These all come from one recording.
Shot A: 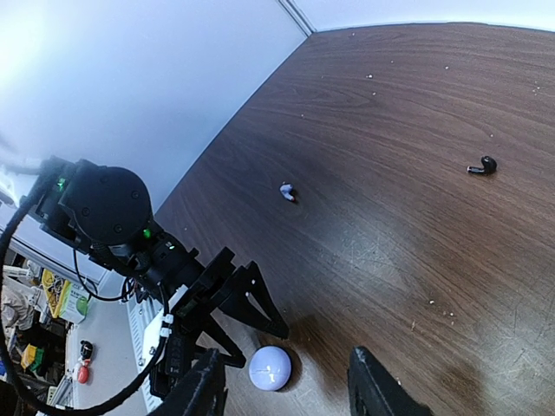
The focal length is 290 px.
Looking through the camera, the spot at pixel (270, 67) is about 0.777 meters away.
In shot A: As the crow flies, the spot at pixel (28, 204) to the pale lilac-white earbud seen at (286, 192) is 0.325 meters.
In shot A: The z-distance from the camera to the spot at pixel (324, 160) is 0.413 meters.
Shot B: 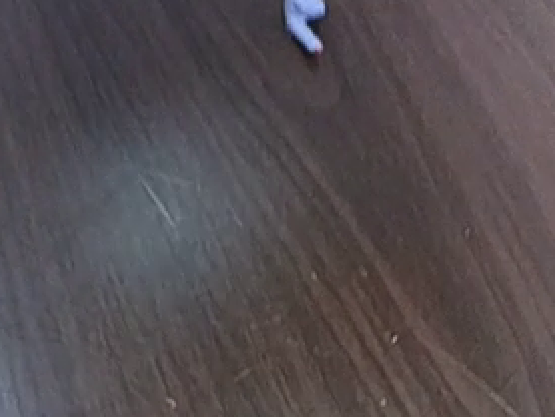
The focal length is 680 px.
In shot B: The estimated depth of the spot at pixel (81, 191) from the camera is 0.244 meters.
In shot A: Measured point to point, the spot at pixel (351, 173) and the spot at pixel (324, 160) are 0.058 meters apart.
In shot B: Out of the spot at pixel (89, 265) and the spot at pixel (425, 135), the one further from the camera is the spot at pixel (425, 135).
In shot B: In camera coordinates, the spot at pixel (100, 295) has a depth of 0.226 meters.
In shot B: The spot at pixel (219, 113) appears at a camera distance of 0.265 meters.
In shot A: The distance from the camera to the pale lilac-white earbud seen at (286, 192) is 0.416 meters.
